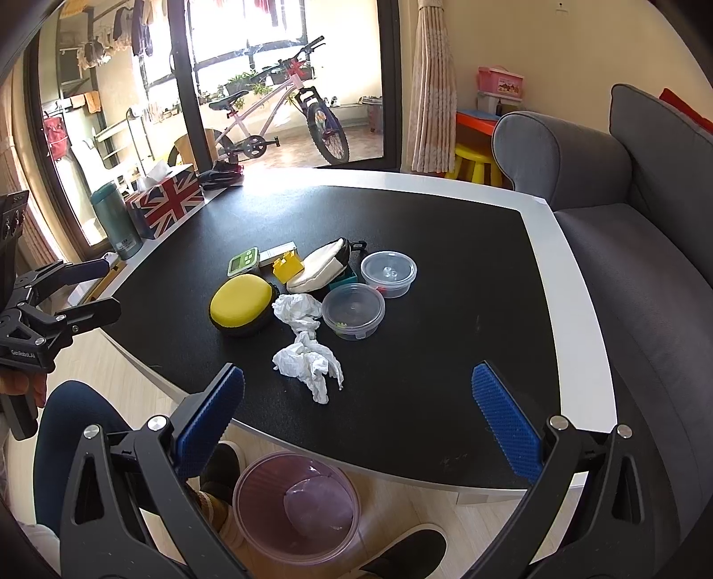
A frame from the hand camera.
1. What's the spatial distance between the spot at x=363, y=455 and the cream pouch located at x=317, y=267? (Unit: millimetres)
178 mm
2. What's the spatial distance between the pink lined trash bin located at x=297, y=507 and the black desk located at x=446, y=231? (Unit: millimetres)
629 mm
3. What's the spatial distance between the yellow round case located at x=241, y=302 and the green timer located at x=243, y=262? (Unit: millimetres)
89 mm
